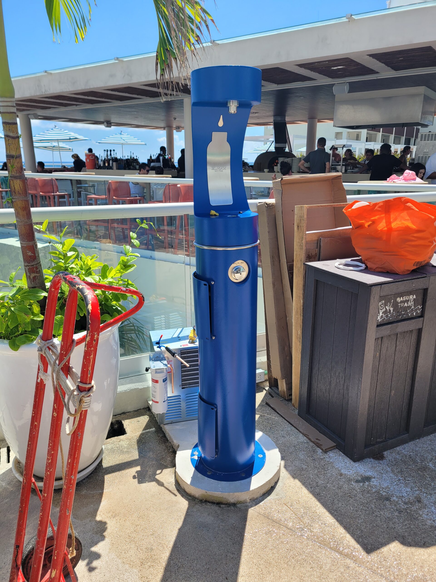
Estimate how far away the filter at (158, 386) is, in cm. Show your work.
Endpoints: (157, 351), (160, 413)
True size ≈ 32.0 cm
Apparent size = √((160 − 157)² + (413 − 351)²) = 62 px
Focal length ≈ 440 px
Depth = focal length × true size / apparent size = 440 × 32.0 / 62 = 227.1 cm
